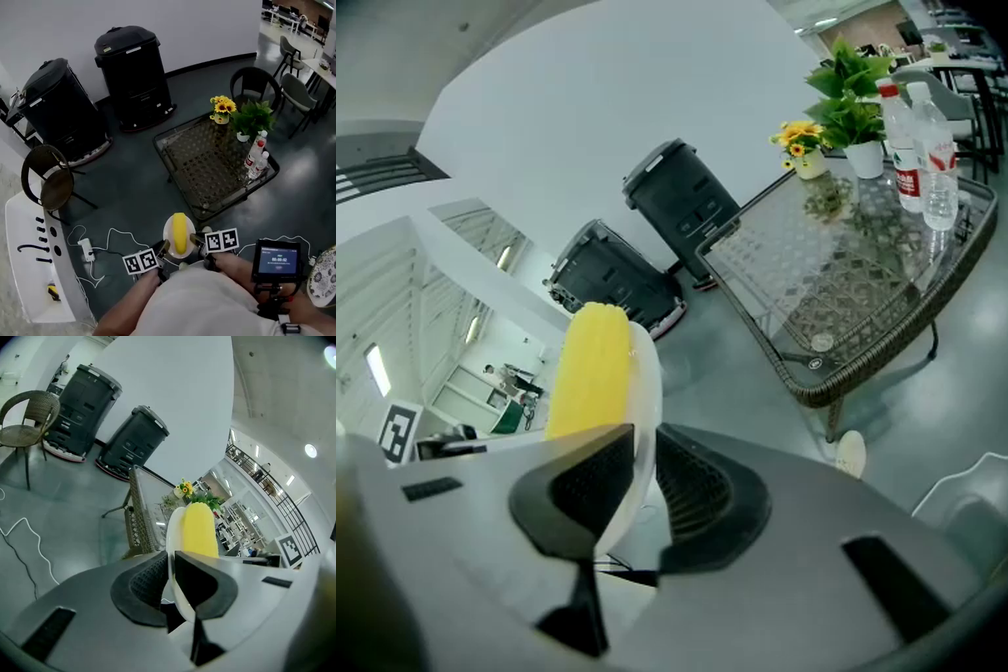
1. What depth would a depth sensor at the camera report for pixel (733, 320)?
1291 mm
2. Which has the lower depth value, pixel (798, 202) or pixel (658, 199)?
Pixel (798, 202)
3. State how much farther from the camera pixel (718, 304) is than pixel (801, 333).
1184 mm
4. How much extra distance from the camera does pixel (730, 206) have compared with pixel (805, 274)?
889 mm
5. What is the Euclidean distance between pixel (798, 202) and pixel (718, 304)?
1029 mm
